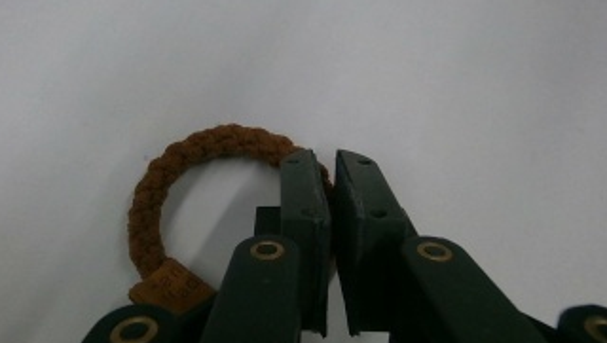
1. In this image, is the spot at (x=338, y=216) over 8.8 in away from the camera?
Nope.
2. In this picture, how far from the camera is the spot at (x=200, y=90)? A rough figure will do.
5 in.
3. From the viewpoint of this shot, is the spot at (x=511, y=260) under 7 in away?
Yep.
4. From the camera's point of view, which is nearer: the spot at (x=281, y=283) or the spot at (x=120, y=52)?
The spot at (x=281, y=283).
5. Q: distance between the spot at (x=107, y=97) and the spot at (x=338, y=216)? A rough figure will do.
3 in.
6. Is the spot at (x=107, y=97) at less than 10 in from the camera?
Yep.
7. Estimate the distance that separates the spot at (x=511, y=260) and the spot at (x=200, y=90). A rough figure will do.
4 in.
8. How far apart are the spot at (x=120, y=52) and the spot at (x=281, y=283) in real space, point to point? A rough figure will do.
4 in.
